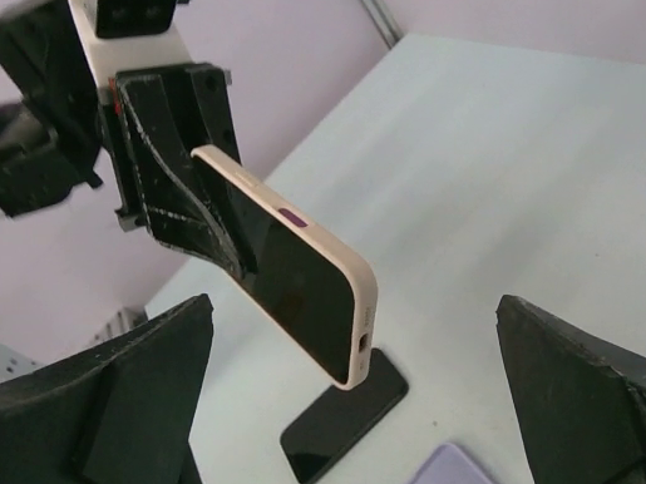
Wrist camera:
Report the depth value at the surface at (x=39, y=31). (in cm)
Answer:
31.3
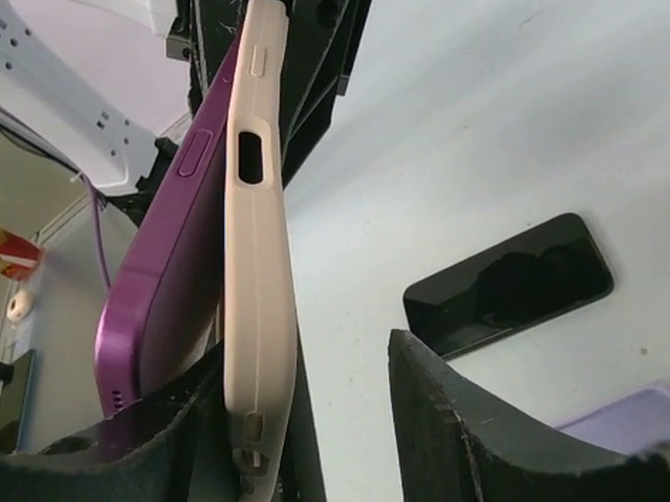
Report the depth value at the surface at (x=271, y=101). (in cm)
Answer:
13.1
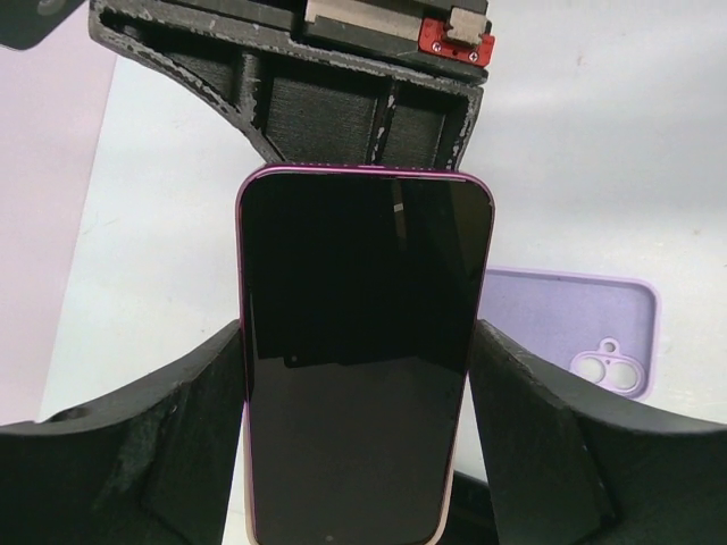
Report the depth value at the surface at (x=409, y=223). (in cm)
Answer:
12.4
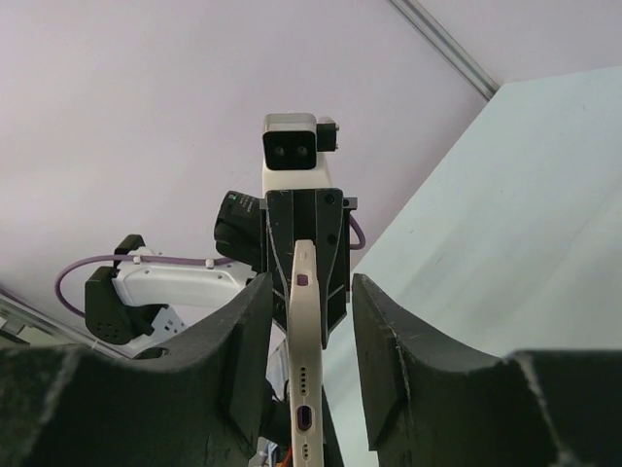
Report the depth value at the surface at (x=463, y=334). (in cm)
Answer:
49.9
